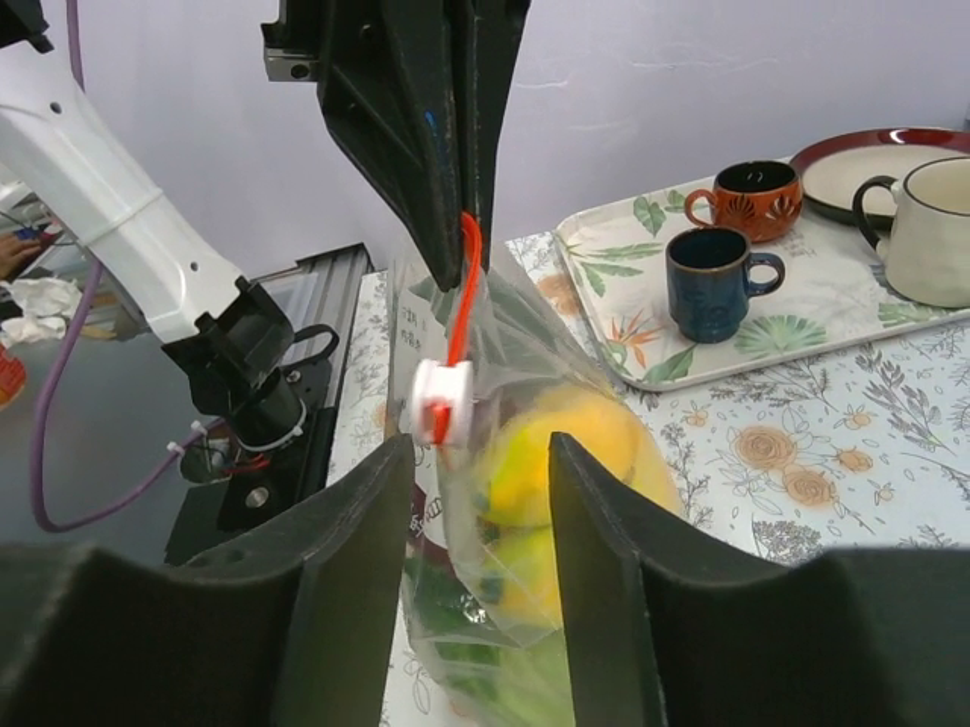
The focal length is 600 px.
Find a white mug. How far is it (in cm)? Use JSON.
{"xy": [925, 235], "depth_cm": 44.1}
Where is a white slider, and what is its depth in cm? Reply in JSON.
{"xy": [440, 402], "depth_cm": 16.2}
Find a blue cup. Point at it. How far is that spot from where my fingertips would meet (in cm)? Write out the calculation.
Where the fingertips would meet: at (479, 446), depth ≈ 14.9 cm
Blue cup: at (710, 283), depth ≈ 45.2 cm
Ahead = object depth − fingertip depth = 45.2 − 14.9 = 30.3 cm
Right of the fingertips ≈ 17.2 cm
Down from the fingertips ≈ -8.5 cm
Straight-line distance = √(ahead² + right² + down²) = √(30.3² + 17.2² + (-8.5)²) = 35.9 cm
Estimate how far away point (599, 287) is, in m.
0.598
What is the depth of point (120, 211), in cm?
38.1
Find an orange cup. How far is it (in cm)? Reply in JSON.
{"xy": [740, 197], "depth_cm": 54.8}
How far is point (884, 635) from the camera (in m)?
0.031
